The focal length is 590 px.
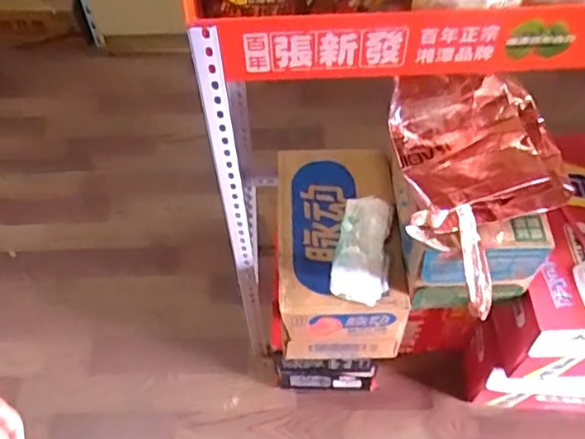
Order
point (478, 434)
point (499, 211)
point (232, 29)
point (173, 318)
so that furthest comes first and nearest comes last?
point (173, 318), point (478, 434), point (499, 211), point (232, 29)

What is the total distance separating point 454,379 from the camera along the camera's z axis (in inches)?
53.19

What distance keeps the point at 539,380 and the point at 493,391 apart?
112 mm

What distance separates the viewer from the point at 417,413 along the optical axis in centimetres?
133.9

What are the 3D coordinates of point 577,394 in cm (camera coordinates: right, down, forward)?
(60.9, 37.5, 125.4)

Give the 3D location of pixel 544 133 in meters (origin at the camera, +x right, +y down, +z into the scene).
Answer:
(0.419, -0.143, 0.972)

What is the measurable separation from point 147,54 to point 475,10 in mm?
1548

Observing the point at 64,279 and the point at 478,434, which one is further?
the point at 64,279

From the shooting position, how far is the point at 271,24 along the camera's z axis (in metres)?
0.654

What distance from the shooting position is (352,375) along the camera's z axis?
1293mm

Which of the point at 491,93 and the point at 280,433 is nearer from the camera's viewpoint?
the point at 491,93

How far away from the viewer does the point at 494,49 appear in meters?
0.690

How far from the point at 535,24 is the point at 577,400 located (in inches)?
36.84

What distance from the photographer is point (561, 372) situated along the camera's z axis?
114.6 cm

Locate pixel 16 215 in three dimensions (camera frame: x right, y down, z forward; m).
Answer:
(-0.830, -0.011, 1.760)

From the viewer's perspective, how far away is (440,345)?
139.9 cm

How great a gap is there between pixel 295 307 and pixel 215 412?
0.486 metres

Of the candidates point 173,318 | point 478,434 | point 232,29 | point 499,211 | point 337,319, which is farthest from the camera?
point 173,318

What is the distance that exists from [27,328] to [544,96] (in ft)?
4.806

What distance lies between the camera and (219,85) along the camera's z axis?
721 mm

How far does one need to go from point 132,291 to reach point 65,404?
325mm

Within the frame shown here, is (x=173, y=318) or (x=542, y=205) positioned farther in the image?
(x=173, y=318)

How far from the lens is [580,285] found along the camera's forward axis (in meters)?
1.030
